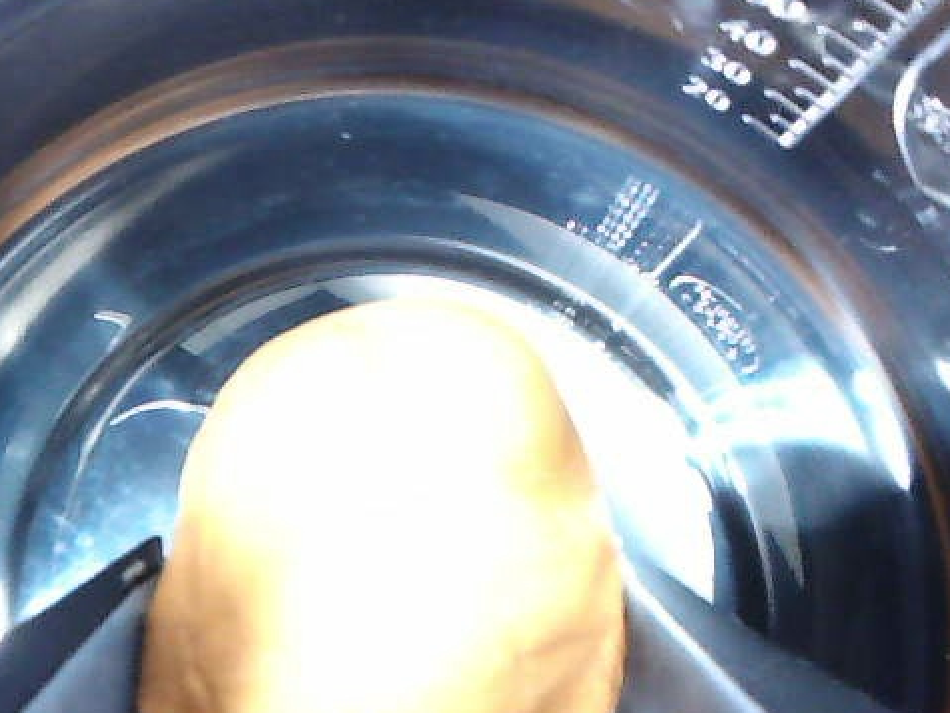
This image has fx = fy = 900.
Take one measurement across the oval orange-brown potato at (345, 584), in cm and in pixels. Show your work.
True size ~ 5.5 cm
Edge pixels: (156, 584), (621, 584)
Size in the image = 621 - 156 = 465 px
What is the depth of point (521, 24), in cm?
12.0
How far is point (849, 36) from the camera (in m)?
0.10
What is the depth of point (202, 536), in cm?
9.9
